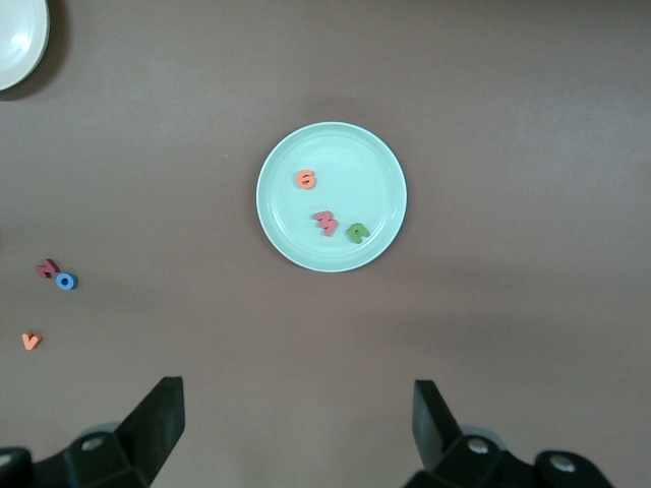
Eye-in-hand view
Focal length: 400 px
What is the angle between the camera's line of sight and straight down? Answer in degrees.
11
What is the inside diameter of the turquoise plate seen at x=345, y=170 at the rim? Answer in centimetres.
18.8
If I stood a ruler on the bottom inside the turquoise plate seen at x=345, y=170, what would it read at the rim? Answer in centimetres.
1.8
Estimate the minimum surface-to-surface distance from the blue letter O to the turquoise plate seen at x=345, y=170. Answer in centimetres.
28.7
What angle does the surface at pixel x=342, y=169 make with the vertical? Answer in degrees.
87
